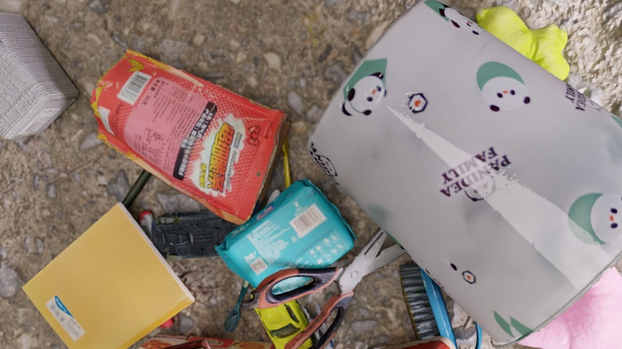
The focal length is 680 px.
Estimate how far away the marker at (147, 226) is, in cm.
82.2
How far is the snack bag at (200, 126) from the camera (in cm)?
72.7
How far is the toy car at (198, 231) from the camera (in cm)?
78.6
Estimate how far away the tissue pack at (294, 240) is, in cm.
73.7
